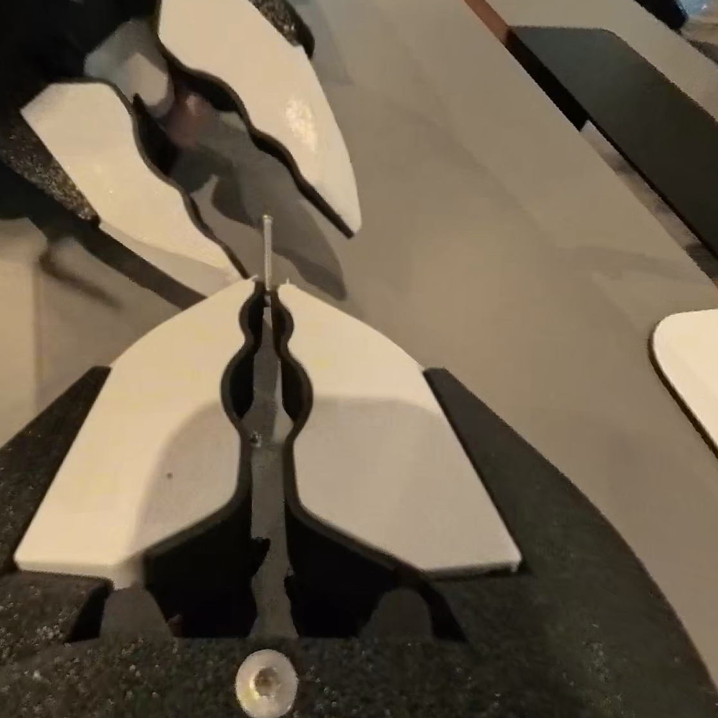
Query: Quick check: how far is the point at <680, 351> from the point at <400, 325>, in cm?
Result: 12.0 cm
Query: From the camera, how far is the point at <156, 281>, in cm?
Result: 19.8 cm
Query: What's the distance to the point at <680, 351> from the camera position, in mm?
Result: 247 mm
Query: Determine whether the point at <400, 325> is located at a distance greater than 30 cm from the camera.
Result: no
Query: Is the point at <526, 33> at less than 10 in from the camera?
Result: no
